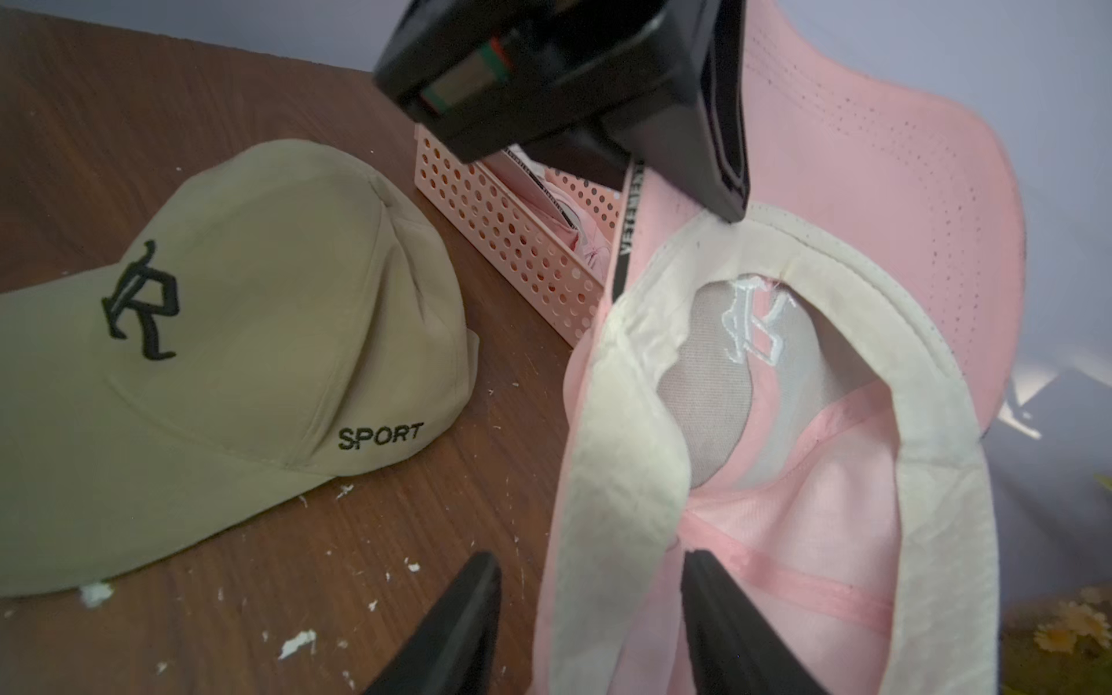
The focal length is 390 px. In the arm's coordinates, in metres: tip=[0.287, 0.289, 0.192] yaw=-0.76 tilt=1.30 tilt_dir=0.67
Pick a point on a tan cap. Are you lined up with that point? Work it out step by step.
Tan cap: pixel (252, 363)
Going straight down, the gripper lands at: (425, 679)
Error right in the picture ≈ -0.131 m
Error up in the picture ≈ 0.104 m
Picture right, in the arm's axes = (cos(yaw), sin(yaw)) = (cos(-0.76), sin(-0.76)) = (0.725, -0.689)
Picture up, in the arm's axes = (-sin(yaw), cos(yaw)) = (0.689, 0.725)
Move = error right × picture right + error up × picture up = -0.131 × (0.725, -0.689) + 0.104 × (0.689, 0.725) = (-0.023, 0.166) m
Target = tip + move = (0.287, 0.289) + (-0.023, 0.166) = (0.264, 0.455) m
Length of the move = √((-0.023)² + 0.166²) = 0.168 m
Lined up (within 0.02 m)? 0.168 ≥ 0.02, so no
